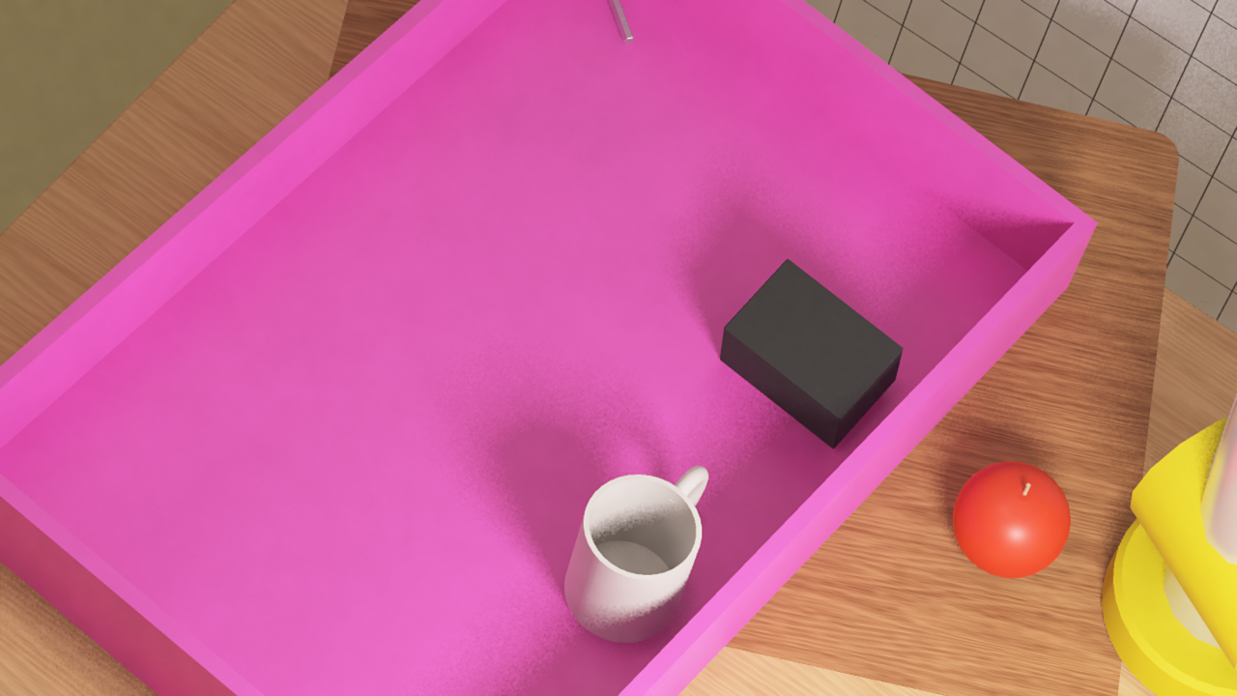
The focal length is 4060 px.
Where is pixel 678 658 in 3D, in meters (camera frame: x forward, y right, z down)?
(2.279, 0.034, 0.174)

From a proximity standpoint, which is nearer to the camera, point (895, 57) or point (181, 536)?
point (181, 536)

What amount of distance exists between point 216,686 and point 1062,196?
61.8 centimetres

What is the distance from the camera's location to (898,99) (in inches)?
98.93

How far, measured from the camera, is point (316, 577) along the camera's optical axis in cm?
235.1

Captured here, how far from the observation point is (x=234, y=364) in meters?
2.42

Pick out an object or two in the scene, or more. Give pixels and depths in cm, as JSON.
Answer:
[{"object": "mug", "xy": [635, 555], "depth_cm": 238.6}]

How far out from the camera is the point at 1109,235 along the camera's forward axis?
8.419 ft

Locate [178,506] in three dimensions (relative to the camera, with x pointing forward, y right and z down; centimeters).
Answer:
(236.1, -25.6, 9.2)

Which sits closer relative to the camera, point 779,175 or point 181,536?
point 181,536

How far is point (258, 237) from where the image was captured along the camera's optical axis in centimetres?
246.5

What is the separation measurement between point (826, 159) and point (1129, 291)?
207 mm

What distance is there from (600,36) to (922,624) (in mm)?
448

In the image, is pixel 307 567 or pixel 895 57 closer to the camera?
pixel 307 567

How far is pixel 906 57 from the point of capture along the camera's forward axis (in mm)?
2951

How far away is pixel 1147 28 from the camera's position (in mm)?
2770

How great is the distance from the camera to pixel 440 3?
2.49 m

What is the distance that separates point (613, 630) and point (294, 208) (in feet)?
1.12
